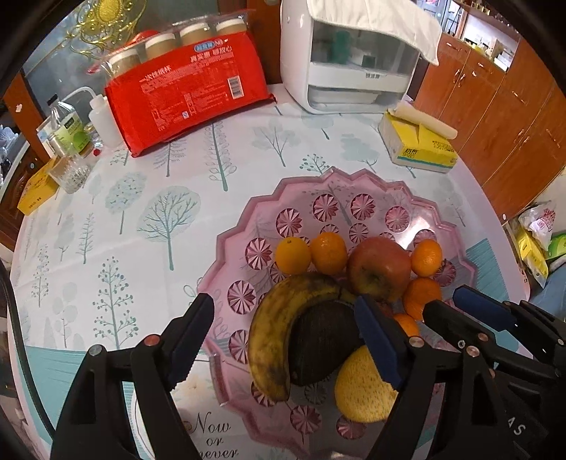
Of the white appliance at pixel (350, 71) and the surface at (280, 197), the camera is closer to the surface at (280, 197).
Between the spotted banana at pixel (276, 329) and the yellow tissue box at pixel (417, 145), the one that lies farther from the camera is the yellow tissue box.
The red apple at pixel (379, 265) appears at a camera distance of eighteen centimetres.
